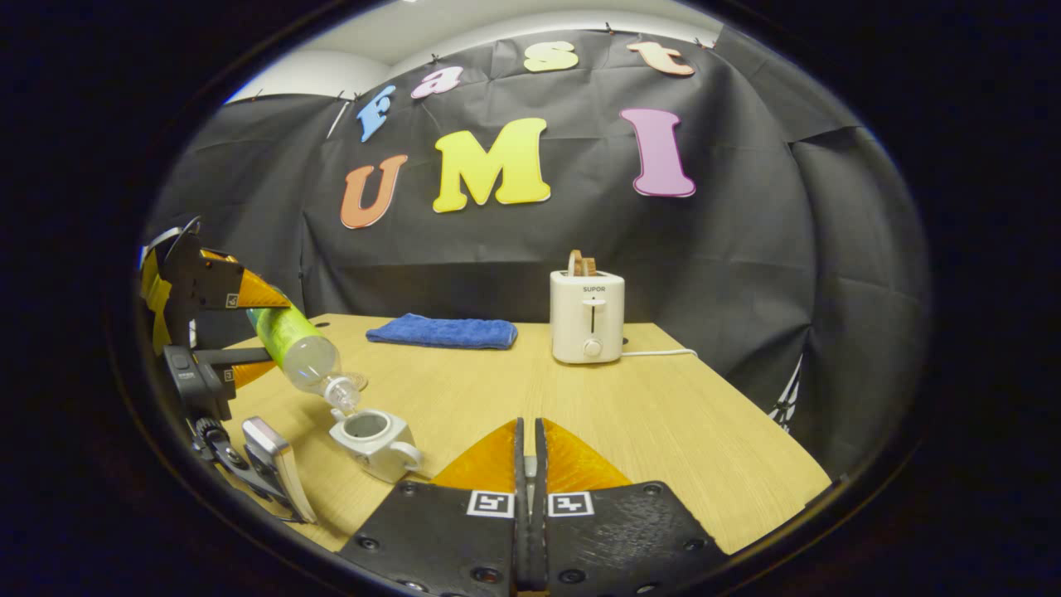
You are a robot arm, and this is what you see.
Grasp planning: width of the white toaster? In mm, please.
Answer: 127 mm
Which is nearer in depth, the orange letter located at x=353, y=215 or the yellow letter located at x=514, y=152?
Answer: the yellow letter
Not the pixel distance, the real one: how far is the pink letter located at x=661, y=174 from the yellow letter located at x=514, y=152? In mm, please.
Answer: 394 mm
